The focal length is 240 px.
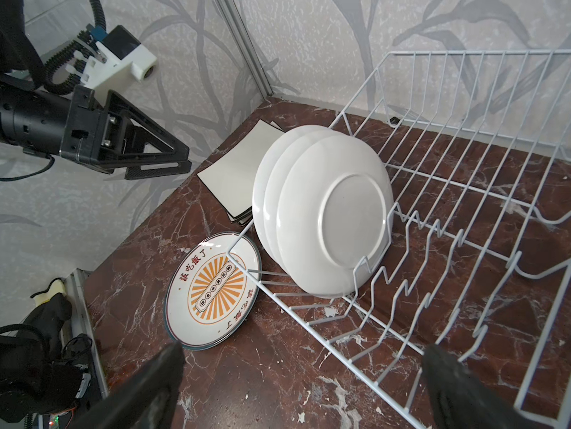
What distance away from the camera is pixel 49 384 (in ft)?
1.301

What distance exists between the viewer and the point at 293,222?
267 mm

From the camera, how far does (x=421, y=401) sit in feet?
0.852

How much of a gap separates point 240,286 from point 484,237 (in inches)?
14.99

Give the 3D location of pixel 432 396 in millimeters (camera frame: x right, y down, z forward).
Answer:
(52, 61, 82)

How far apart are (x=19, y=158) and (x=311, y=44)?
26.20 inches

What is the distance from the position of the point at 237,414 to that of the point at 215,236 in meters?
0.281

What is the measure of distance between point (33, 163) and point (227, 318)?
1.748ft

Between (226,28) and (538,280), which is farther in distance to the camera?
(226,28)

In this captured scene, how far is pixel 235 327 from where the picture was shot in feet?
1.228

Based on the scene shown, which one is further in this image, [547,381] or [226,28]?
[226,28]

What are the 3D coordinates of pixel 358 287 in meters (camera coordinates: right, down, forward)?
(0.099, 0.093, 0.322)

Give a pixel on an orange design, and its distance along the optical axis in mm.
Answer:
[212, 293], 444 mm

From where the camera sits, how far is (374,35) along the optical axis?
1.478 feet

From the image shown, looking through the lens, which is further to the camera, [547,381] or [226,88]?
[226,88]

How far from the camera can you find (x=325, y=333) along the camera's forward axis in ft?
1.111

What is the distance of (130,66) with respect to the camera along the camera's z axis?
272mm

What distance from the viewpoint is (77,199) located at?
2.032 feet
